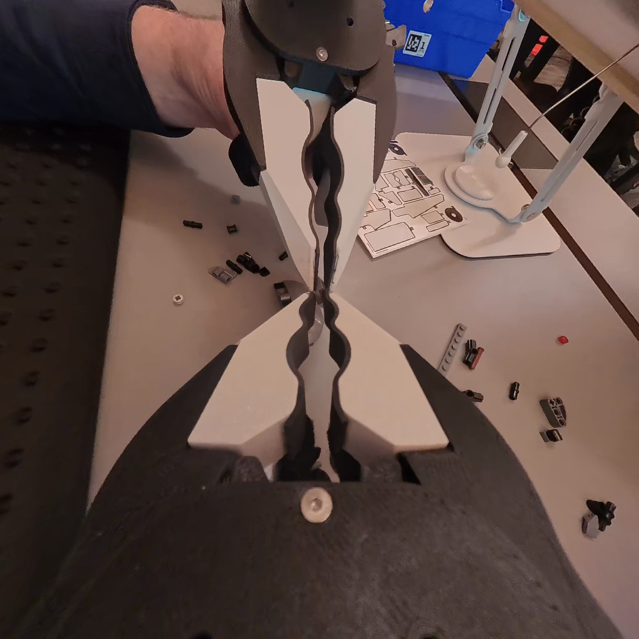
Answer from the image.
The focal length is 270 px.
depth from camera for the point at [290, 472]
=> ~179 mm.
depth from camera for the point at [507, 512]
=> ~52 mm.
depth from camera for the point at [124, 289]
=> ~218 mm.
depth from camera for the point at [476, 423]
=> ~69 mm.
